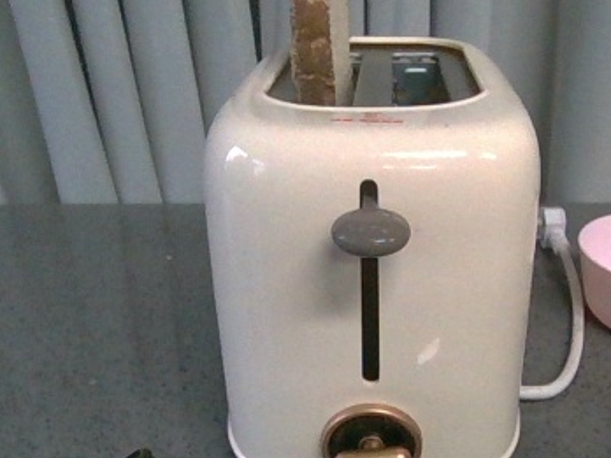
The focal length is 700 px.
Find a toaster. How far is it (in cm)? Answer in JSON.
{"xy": [371, 221], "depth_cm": 21.1}
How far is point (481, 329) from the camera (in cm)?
25.5
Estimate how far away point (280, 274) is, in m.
0.242
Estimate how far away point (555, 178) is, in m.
0.620
